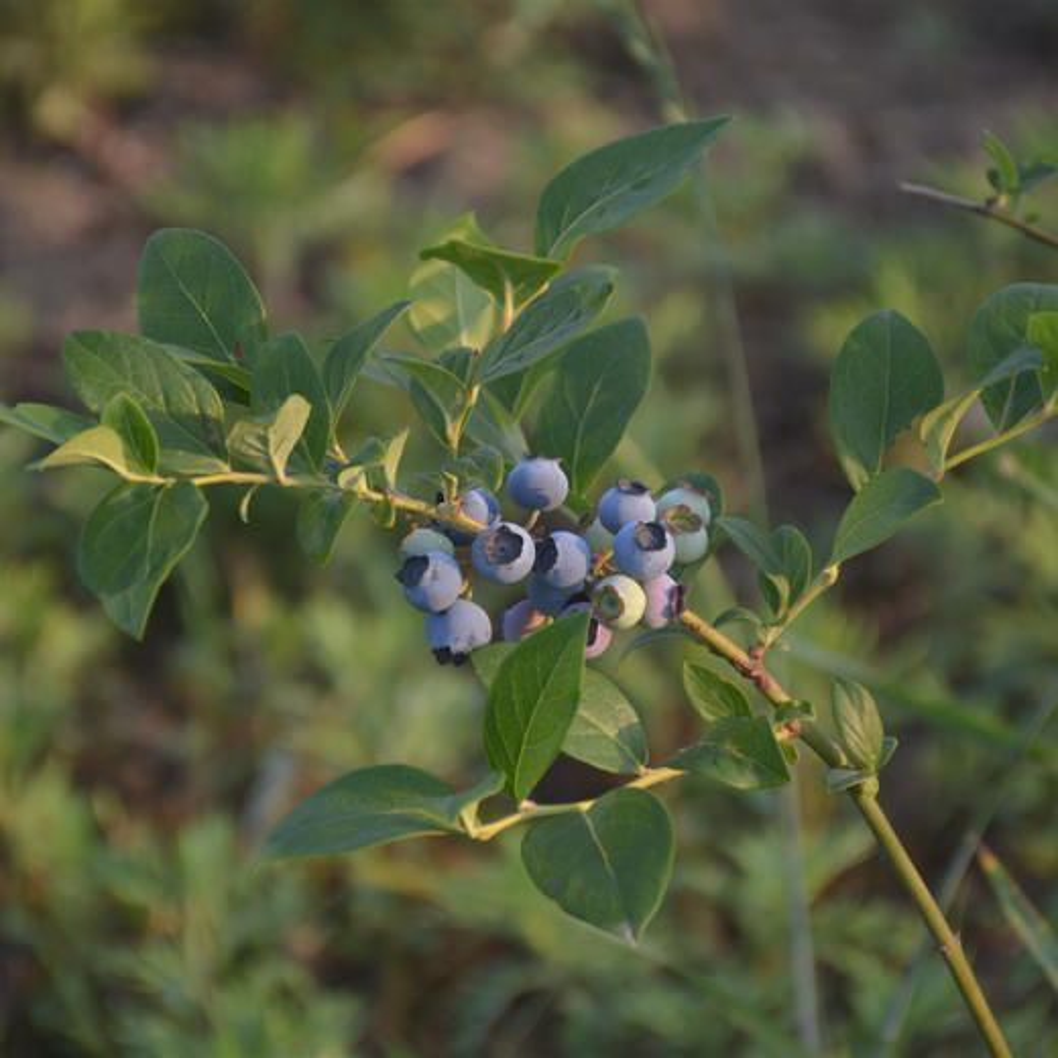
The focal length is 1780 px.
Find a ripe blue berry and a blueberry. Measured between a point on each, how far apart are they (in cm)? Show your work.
Ripe blue berry: pixel (458, 631), depth ≈ 37.3 cm
Blueberry: pixel (643, 550), depth ≈ 36.1 cm
Difference across the image ≈ 4.2 cm
Depth difference = 37.3 - 36.1 = 1.2 cm
Distance = √(difference across the image² + depth difference²) = √(4.2² + 1.2²) = 4.4 cm
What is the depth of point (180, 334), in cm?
38.0
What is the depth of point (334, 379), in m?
0.36
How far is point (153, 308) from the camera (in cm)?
38.3
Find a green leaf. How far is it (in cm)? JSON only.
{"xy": [367, 812], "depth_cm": 35.9}
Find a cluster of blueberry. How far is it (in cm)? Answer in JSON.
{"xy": [556, 562], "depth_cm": 36.5}
